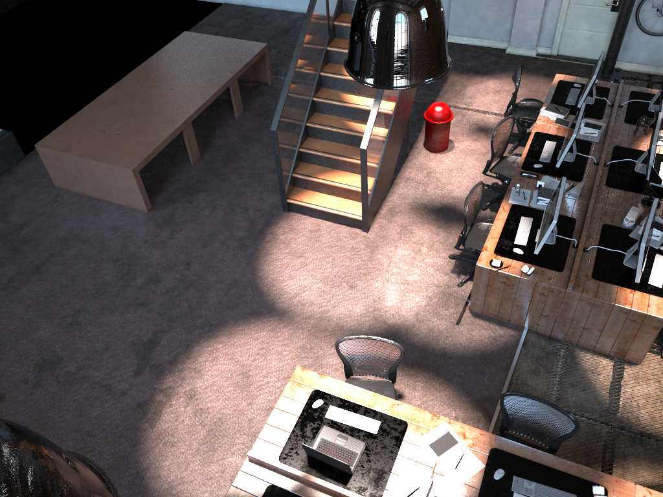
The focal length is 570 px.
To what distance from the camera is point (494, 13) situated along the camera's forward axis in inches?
399

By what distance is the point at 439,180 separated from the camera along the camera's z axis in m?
7.89

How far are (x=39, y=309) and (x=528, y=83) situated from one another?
26.3 feet

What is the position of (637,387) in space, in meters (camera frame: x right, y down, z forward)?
(2.94, 1.34, 5.52)

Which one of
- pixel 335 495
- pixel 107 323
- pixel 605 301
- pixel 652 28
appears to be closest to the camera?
pixel 335 495

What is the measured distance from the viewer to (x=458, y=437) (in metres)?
4.49

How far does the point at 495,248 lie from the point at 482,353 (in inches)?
42.7

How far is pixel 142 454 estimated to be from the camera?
5.32 metres

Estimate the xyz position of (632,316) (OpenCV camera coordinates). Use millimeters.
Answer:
(2789, 632, 5314)

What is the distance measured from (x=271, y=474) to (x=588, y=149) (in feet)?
17.4

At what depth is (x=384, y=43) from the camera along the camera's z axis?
86.2 inches

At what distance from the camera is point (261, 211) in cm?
765

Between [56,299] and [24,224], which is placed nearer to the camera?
[56,299]

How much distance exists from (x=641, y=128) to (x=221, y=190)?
553cm

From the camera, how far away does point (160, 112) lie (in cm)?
819

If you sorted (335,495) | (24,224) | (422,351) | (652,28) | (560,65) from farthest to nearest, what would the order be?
(560,65) → (652,28) → (24,224) → (422,351) → (335,495)

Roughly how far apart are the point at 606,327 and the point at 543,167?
212cm

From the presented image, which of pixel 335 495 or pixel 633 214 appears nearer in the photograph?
pixel 335 495

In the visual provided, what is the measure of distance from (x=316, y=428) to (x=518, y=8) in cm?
824

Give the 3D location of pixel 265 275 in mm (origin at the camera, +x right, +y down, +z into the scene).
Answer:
(-789, 320, 6830)

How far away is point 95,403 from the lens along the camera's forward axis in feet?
18.8

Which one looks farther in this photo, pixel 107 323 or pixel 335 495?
pixel 107 323

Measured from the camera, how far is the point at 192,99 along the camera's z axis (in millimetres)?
8393
